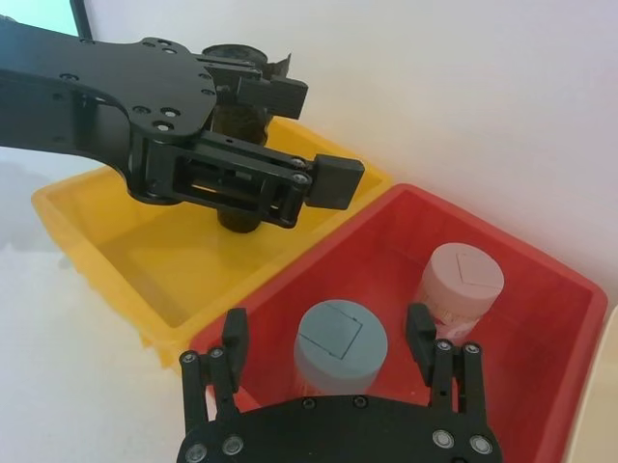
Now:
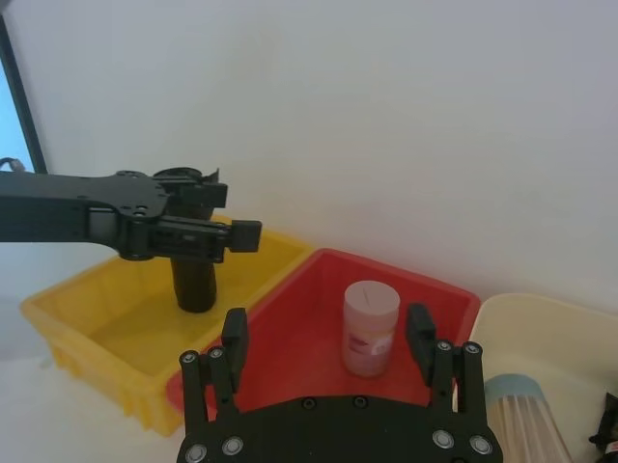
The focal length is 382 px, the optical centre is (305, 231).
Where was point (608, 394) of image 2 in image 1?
out of view
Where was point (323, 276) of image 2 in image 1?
[396, 217]
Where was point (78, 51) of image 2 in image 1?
out of view
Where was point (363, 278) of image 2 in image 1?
[450, 232]
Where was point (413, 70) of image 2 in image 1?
out of view
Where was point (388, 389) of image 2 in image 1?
hidden
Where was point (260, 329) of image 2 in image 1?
[313, 279]
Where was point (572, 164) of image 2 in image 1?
out of view
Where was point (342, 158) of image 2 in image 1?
[461, 65]
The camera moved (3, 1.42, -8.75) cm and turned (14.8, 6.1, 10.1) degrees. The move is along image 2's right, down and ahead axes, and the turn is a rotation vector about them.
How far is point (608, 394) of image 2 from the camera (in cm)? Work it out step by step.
Match in image 1: out of view, so can't triangulate
Depth by eye ≈ 32.7 cm
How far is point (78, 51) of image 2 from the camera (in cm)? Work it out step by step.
Match in image 1: out of view, so can't triangulate
Depth by eye ≈ 53.9 cm
